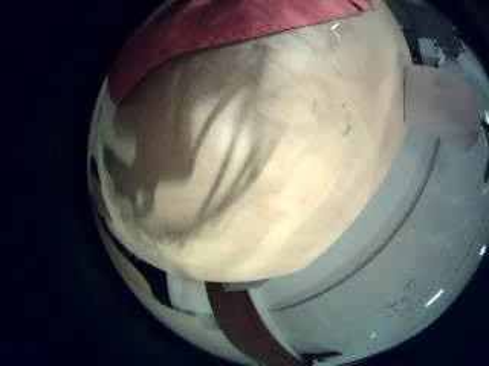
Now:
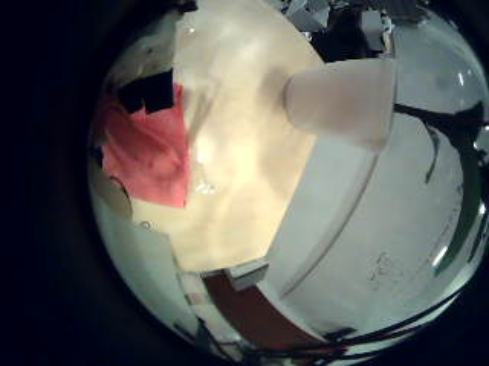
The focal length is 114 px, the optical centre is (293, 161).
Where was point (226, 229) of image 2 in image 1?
[305, 225]
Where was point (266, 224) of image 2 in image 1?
[338, 228]
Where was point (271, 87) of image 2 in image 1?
[399, 64]
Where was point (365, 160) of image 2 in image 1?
[416, 180]
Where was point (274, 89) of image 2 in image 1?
[400, 66]
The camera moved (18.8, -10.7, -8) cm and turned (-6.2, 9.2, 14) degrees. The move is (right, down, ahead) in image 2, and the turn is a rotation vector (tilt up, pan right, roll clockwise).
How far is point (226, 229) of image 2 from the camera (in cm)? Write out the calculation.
In image 1: (305, 225)
Lens distortion: too large to triangulate
Depth ≈ 24.6 cm
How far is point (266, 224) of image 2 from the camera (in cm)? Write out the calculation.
In image 1: (338, 228)
Lens distortion: too large to triangulate
Depth ≈ 34.9 cm
